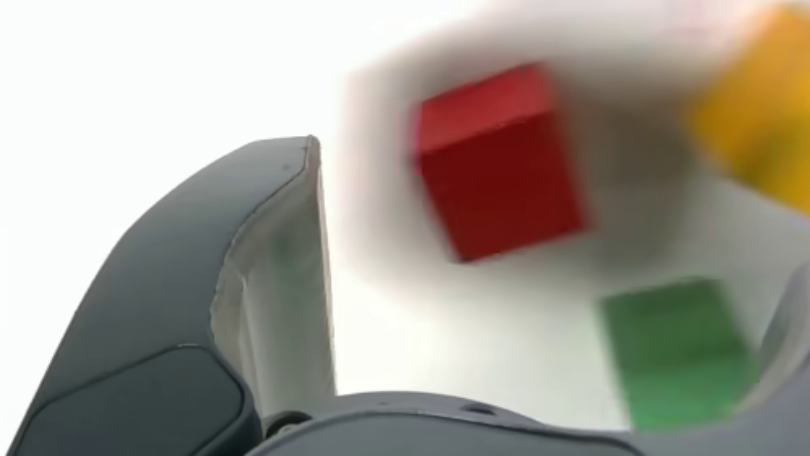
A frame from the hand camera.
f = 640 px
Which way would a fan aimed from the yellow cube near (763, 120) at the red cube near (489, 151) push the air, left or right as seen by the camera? left
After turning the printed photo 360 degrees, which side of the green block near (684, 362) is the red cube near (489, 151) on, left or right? left
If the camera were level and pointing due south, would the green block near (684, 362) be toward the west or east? west
